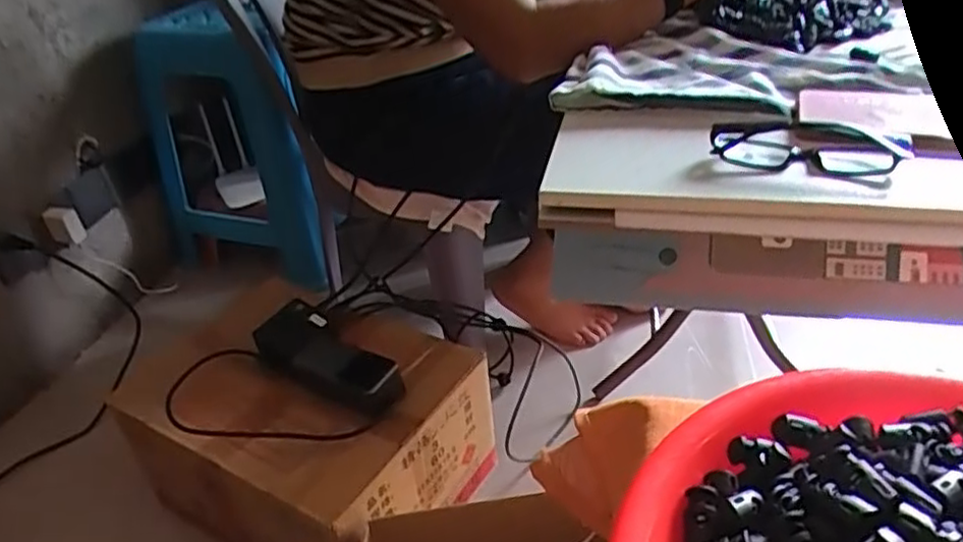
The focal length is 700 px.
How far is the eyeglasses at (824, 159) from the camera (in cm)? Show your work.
Edges: (710, 138), (913, 155)
Physical size: about 15.5 cm
Size in pixels = sqrt((913 - 710)^2 + (155 - 138)^2) = 204 px
Distance from the camera = focal length * physical size / size in pixels = 700 * 15.5 / 204 = 53.2 cm
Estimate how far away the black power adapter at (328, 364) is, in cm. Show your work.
Edges: (265, 320), (392, 406)
Physical size: about 18.2 cm
Size in pixels = sqrt((392 - 265)^2 + (406 - 320)^2) = 153 px
Distance from the camera = focal length * physical size / size in pixels = 700 * 18.2 / 153 = 83.3 cm
